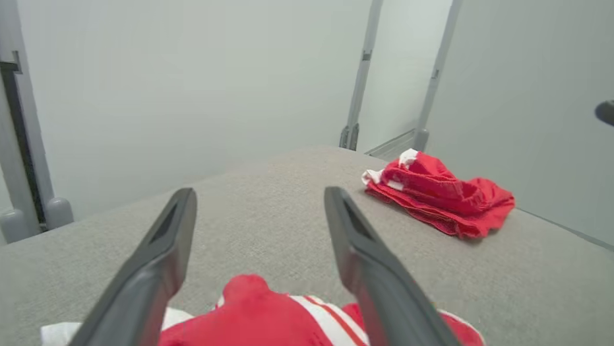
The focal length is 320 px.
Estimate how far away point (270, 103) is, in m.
0.919
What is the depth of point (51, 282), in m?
0.258
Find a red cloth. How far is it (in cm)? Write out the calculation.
Location: (465, 207)
Endpoints: (382, 171), (503, 221)
Size in the image = sqrt((503 - 382)**2 + (221 - 171)**2) = 131 px
True size ~ 15.5 cm
Depth = focal length * true size / size in the image = 320 * 15.5 / 131 = 37.9 cm
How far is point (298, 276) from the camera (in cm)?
28.4
